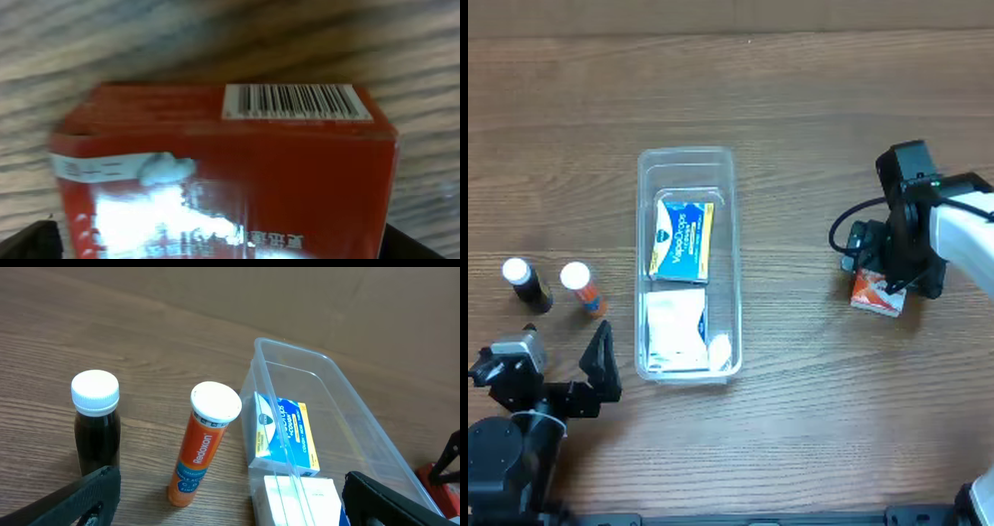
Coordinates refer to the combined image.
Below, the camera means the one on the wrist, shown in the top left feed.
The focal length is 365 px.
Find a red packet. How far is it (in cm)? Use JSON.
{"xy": [231, 177], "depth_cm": 6.9}
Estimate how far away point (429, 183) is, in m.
0.10
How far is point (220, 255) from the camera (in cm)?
7.5
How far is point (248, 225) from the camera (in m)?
0.07
